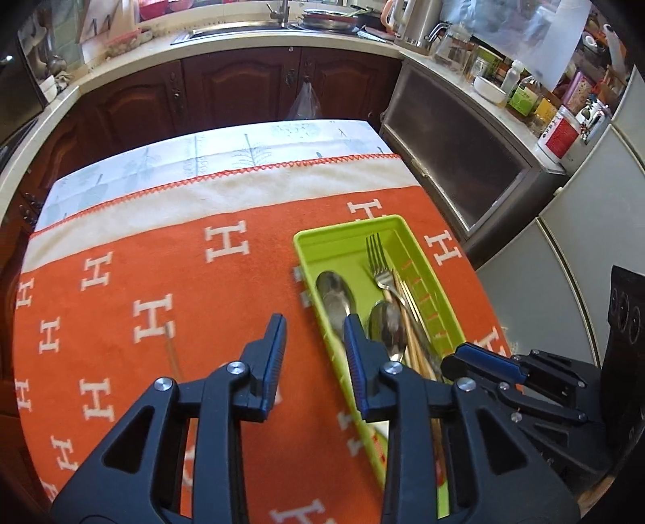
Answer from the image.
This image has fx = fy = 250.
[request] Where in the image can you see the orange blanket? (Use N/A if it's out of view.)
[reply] <121, 250>
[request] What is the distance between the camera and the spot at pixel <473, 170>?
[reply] 22.8 inches.
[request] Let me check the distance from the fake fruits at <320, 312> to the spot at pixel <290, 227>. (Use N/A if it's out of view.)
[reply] N/A
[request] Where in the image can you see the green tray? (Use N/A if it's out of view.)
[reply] <342, 237>
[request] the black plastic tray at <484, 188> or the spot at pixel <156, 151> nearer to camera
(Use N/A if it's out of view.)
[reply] N/A
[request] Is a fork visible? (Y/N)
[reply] Y.
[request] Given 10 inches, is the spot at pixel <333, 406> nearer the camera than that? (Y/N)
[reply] Y.
